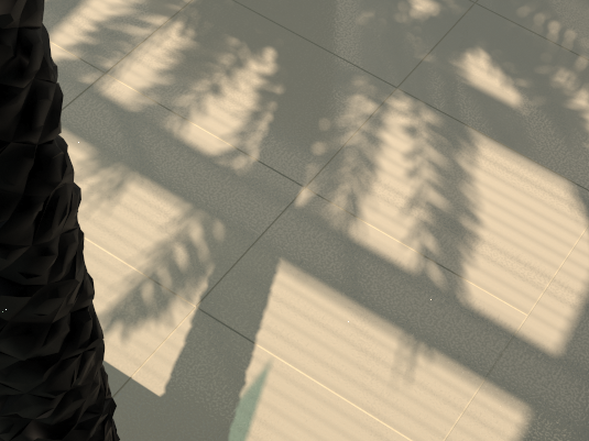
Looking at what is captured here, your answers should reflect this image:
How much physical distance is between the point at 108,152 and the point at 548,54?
232 centimetres

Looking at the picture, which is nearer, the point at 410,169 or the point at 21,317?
the point at 21,317

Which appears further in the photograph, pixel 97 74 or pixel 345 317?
pixel 97 74

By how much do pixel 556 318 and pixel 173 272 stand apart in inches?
64.2

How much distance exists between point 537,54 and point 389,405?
2283mm

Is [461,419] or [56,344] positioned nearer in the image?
[56,344]

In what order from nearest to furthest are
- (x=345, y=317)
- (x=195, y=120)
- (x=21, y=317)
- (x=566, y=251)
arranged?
(x=21, y=317), (x=345, y=317), (x=566, y=251), (x=195, y=120)

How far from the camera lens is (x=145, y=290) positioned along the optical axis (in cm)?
395

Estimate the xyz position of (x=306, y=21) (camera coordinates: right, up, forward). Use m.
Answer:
(0.06, 0.98, 5.13)

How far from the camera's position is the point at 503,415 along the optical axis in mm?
3737

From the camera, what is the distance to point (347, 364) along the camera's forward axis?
3816 millimetres

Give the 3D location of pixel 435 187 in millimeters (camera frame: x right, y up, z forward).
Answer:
(642, 141, 4487)

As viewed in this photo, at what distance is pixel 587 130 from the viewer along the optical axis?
483 centimetres

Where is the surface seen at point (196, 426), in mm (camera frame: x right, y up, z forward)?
(-373, -774, 3568)

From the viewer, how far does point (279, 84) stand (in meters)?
4.81

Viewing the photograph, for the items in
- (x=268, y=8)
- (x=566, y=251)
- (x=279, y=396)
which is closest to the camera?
(x=279, y=396)

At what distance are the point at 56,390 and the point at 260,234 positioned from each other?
2832 mm

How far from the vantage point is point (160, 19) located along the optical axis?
5020 millimetres

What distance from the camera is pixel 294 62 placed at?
4.92 meters

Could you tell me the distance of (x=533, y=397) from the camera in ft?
12.5

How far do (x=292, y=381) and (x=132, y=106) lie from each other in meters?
1.62

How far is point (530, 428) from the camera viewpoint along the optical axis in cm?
371

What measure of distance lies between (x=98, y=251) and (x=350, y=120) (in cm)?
140
